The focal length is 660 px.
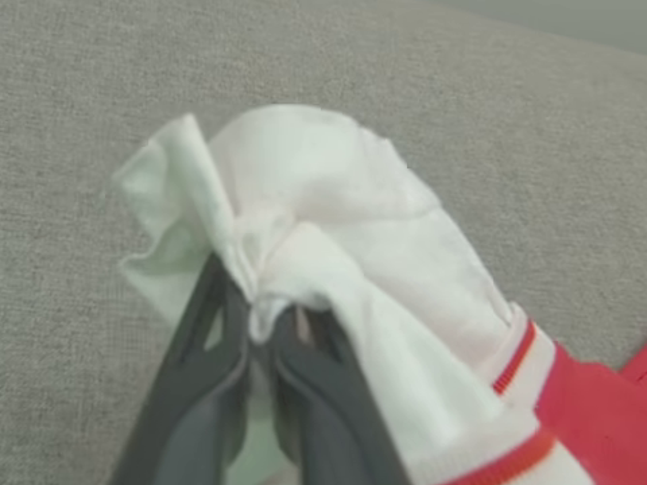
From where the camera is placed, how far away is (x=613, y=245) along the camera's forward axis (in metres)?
0.291

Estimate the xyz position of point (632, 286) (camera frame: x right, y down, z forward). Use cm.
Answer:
(12.1, 1.7, 27.9)

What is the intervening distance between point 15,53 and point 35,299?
0.116m

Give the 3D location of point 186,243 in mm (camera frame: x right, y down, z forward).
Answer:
(-21, 0, 98)

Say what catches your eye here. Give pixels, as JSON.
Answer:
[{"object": "white sleeve", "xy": [343, 205]}]

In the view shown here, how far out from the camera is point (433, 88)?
0.330 metres

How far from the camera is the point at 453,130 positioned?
0.309m

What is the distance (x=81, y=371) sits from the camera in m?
0.173

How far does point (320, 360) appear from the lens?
0.263 feet

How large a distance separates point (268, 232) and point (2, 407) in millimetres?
108

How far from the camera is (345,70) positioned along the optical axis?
313 millimetres

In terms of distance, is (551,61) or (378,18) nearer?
(378,18)

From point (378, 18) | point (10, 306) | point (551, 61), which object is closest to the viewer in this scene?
point (10, 306)

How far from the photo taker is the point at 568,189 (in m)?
0.309

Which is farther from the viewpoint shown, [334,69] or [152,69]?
[334,69]

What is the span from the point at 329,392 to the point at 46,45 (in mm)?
228

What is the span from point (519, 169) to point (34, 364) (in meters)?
0.223

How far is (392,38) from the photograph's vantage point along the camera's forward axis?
36.0 cm
